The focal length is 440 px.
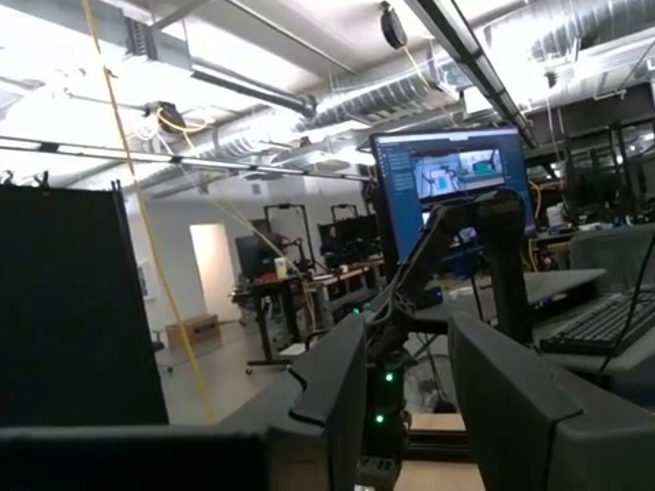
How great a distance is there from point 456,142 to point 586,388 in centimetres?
144.6

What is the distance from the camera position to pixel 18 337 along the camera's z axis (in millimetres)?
1926

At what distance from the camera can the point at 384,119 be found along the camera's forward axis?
5270 millimetres

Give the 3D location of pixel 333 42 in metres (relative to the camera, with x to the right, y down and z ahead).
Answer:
(0.065, -1.935, 4.234)

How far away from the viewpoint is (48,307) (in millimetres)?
2044

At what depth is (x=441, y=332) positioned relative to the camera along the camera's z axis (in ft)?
3.940

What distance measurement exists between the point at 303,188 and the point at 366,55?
6.073 ft

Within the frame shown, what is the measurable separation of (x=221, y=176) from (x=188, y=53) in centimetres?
197.3

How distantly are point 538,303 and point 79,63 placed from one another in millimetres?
3903

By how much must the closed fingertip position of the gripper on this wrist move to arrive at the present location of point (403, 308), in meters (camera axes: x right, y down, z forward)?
(0.084, 0.066, 0.485)

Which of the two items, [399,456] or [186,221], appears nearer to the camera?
[399,456]

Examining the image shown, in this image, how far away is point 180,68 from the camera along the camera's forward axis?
142.73 inches

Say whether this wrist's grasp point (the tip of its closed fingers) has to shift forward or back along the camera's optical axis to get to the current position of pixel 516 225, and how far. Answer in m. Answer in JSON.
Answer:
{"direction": "forward", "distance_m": 0.520}

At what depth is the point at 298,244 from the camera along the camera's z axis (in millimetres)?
5318

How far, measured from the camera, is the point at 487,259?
25.65 inches

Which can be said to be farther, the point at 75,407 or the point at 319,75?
the point at 319,75

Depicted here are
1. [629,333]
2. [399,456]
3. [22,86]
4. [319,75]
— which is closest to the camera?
[399,456]

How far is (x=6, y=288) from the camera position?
1905 mm

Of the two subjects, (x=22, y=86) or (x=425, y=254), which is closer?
(x=425, y=254)

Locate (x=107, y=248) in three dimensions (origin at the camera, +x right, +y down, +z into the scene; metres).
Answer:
(-1.124, 0.018, 2.350)

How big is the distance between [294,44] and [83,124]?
2102 millimetres

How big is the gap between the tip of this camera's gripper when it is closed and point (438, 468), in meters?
0.690

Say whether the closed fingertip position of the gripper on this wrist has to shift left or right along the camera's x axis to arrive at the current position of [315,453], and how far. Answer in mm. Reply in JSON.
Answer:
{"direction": "left", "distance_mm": 20}

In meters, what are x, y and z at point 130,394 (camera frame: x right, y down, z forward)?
(-1.024, 0.781, 2.371)

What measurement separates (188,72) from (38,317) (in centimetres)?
243.5

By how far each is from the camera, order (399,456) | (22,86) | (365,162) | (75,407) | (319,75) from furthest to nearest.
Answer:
(365,162) → (319,75) → (22,86) → (75,407) → (399,456)

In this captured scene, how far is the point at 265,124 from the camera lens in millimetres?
5280
